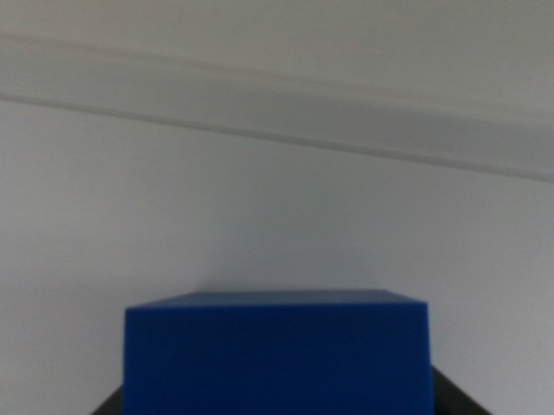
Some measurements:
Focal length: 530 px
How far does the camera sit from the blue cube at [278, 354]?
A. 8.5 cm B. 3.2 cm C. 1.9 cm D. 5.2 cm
A.
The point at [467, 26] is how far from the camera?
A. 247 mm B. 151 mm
B.
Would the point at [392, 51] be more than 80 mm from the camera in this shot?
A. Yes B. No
A.
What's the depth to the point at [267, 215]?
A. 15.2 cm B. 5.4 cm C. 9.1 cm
A.
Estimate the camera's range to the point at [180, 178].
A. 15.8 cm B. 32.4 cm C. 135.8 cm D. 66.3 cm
A.
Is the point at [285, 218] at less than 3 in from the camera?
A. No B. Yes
A.
